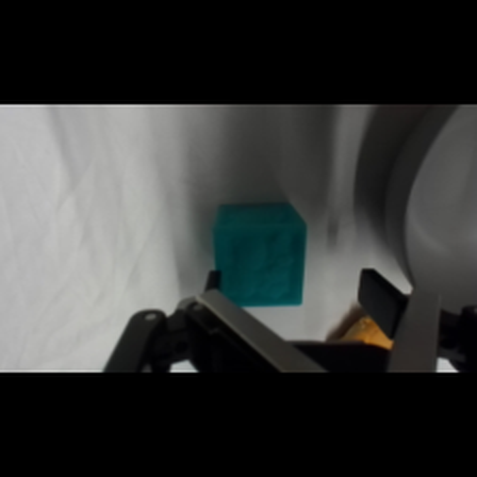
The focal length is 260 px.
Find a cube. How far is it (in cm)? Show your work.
Position in the image: (260, 256)
Edge pixels: (214, 254), (303, 254)
Size in pixels = 303 - 214 = 89 px
Physical size ~ 5.4 cm
Distance = focal length * physical size / size in pixels = 260 * 5.4 / 89 = 15.8 cm
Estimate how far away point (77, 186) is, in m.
0.191
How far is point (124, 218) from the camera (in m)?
0.199
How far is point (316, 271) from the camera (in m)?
0.216
